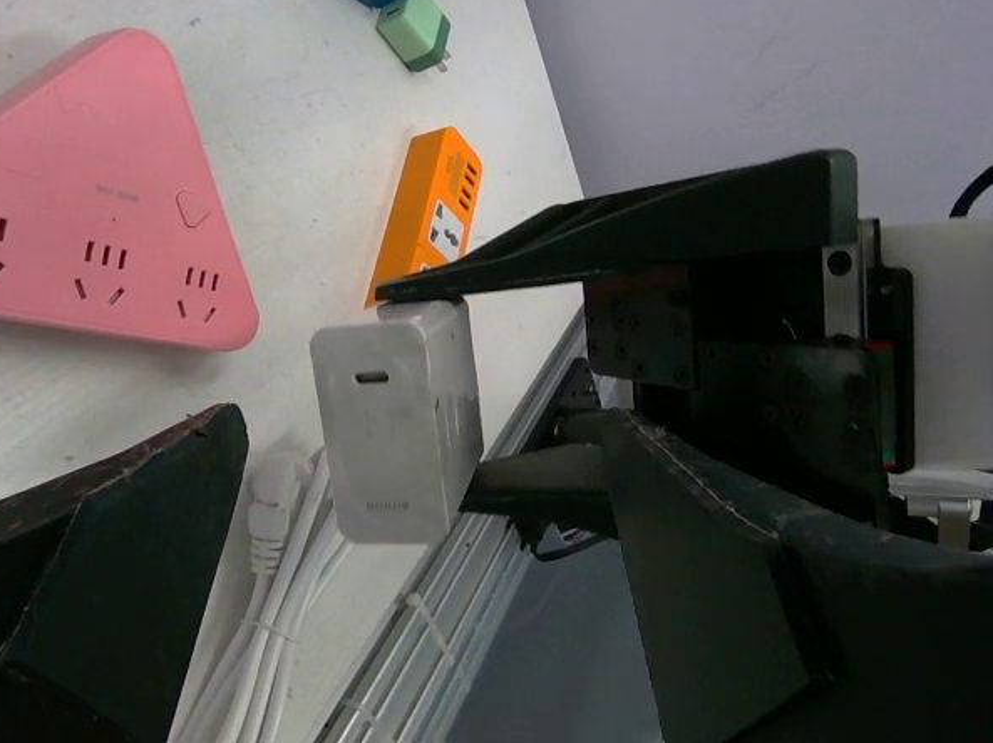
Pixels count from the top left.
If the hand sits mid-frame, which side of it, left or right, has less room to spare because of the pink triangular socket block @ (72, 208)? left
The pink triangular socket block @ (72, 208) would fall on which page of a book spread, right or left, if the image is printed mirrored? right
